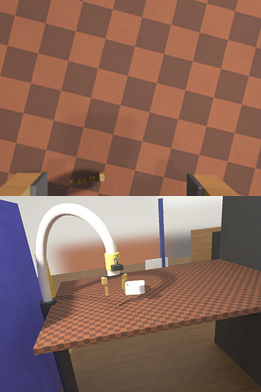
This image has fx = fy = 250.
The range from the camera to the bolt near x=88, y=178 is 189 mm.
The depth at the spot at pixel x=183, y=94 is 198 mm.
In camera coordinates, the spot at pixel x=253, y=183 has a depth of 205 mm.
The spot at pixel x=20, y=32 and the bolt near x=88, y=178 sit about 124 mm from each other.
The spot at pixel x=20, y=32 lies at roughly 186 mm from the camera.
Looking through the camera, the spot at pixel x=51, y=122 is about 190 mm away.
